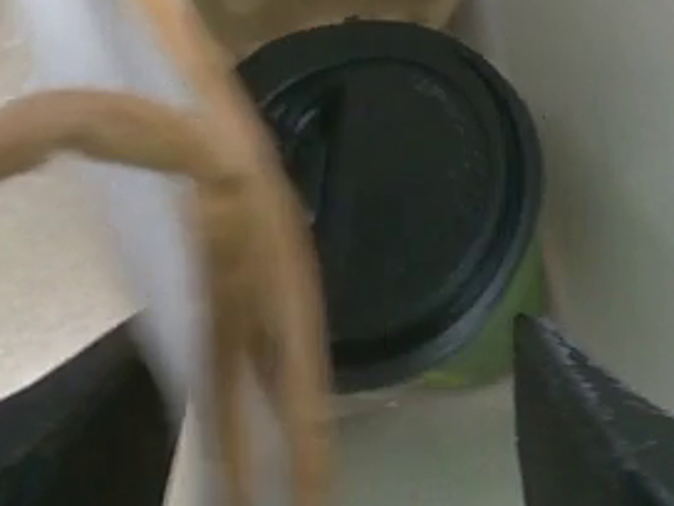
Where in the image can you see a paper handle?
(241, 308)

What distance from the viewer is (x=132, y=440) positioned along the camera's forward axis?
0.121m

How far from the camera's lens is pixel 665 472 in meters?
0.085

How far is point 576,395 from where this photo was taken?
10.6 cm

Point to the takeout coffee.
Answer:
(405, 194)

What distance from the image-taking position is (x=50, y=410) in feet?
0.342

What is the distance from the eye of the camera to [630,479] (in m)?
0.083
